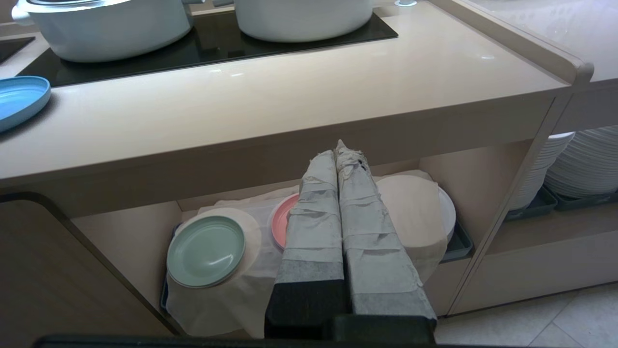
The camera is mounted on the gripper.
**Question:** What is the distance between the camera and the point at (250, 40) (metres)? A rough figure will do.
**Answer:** 0.67

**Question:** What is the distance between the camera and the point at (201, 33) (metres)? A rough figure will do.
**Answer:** 0.73

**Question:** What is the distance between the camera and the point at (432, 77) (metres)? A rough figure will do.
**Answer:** 0.49

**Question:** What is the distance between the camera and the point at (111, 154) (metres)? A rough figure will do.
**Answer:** 0.41

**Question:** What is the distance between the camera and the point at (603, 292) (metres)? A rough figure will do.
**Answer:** 1.08

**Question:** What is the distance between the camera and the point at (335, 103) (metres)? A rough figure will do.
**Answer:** 0.46

